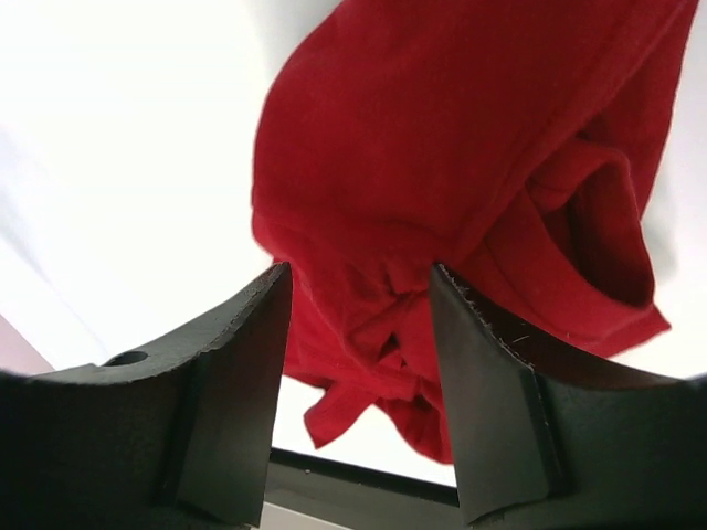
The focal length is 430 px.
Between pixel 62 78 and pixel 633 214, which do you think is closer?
pixel 633 214

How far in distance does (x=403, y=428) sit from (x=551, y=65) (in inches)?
9.58

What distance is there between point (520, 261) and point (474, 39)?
7.5 cm

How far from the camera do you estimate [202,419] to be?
0.242ft

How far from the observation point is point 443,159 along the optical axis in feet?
0.463

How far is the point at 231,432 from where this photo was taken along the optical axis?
3.54 inches

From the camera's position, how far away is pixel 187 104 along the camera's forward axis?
0.850 ft

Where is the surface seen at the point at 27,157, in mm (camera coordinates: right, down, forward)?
(-275, -92, 354)

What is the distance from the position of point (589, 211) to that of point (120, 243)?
0.345 metres

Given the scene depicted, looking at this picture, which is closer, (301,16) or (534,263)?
(534,263)

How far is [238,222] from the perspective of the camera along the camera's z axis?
290mm

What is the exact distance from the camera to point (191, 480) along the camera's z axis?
7.2cm

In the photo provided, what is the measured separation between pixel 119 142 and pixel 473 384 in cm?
30.1

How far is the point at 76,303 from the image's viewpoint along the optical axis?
0.444m

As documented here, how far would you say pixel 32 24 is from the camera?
27.9 centimetres

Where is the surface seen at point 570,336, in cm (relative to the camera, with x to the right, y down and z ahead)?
(7.8, 2.5, 15.7)

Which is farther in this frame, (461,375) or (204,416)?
(461,375)
